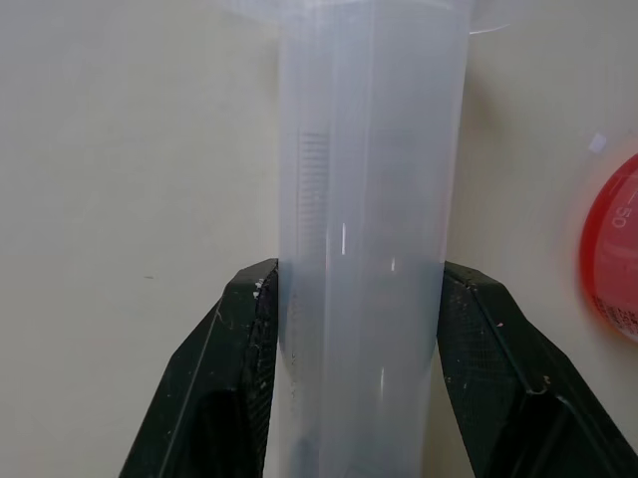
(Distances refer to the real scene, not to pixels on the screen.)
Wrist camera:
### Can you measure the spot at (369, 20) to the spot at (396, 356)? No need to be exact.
7 cm

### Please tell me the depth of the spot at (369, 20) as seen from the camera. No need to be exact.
7 cm

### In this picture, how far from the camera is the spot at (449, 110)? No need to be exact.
8 cm

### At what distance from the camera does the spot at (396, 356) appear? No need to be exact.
9 cm

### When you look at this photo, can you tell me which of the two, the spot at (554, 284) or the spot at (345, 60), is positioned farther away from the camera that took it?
the spot at (554, 284)

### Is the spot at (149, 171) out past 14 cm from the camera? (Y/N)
N

